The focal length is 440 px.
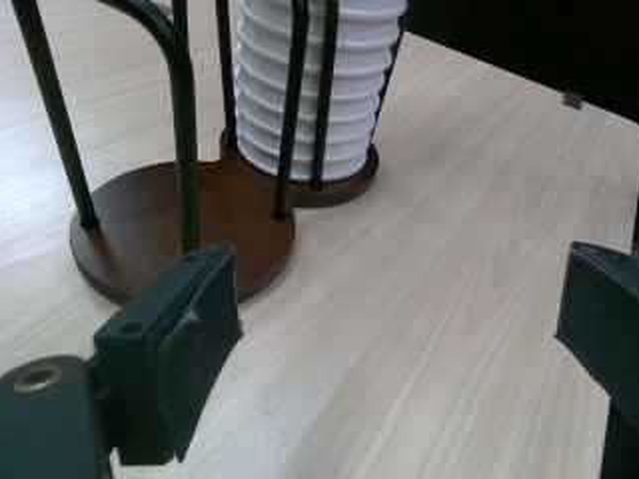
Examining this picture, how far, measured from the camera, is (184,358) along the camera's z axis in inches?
2.82

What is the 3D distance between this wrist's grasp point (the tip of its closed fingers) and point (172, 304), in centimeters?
5.9

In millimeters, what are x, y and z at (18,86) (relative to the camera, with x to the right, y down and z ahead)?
(-207, -106, 318)

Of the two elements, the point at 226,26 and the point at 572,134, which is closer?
the point at 226,26

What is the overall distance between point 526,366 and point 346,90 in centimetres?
16.9

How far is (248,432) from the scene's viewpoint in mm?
166

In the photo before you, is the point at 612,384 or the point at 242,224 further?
the point at 242,224

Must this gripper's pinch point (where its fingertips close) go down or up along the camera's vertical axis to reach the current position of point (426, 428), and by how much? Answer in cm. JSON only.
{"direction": "down", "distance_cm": 7.1}

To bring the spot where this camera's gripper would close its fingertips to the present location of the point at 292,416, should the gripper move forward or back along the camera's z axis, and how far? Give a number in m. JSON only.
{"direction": "forward", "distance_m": 0.061}

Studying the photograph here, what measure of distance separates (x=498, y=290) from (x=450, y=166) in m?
0.126

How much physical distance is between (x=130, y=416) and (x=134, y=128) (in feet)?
0.910

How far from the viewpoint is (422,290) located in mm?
231

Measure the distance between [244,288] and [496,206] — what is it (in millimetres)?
193

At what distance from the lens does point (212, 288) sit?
0.082 meters

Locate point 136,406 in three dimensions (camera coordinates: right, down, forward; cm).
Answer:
(-2.6, 2.4, 6.4)

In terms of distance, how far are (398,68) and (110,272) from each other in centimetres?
37.5

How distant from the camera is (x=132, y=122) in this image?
309 millimetres

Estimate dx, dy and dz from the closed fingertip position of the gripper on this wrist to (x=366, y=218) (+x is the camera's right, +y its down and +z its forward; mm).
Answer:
(10, -21, 157)

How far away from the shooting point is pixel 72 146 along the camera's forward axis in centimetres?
18.5

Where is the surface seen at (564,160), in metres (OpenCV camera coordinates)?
(0.220, -0.071, 0.371)

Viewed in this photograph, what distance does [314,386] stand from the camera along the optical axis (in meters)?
0.183

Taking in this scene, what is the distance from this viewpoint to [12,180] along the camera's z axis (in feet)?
0.813

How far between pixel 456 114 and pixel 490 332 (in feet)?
0.831

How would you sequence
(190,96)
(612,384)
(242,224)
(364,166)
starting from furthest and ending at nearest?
(364,166) > (242,224) > (190,96) > (612,384)

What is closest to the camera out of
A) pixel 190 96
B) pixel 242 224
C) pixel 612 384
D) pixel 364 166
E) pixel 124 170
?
pixel 612 384

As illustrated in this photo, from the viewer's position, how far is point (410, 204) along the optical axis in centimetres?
28.7

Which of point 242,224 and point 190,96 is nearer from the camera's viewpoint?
point 190,96
